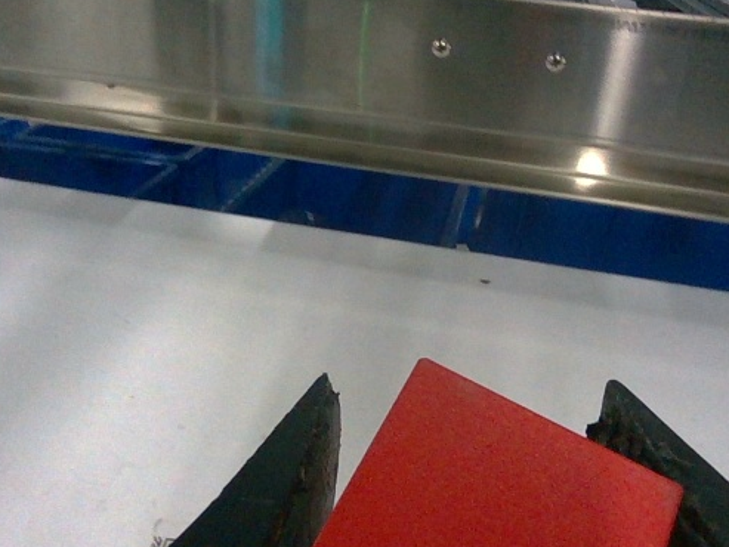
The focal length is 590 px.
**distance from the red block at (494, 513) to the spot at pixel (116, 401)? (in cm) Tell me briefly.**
~29.6 centimeters

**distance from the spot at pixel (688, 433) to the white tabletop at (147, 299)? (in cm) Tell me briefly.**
~32.2 centimeters

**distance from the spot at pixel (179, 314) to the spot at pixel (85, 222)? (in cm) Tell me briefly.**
~12.9 centimeters

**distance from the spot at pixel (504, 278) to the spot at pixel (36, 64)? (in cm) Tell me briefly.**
~31.6 centimeters

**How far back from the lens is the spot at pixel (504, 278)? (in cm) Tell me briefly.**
I'd say 38.6 centimeters.

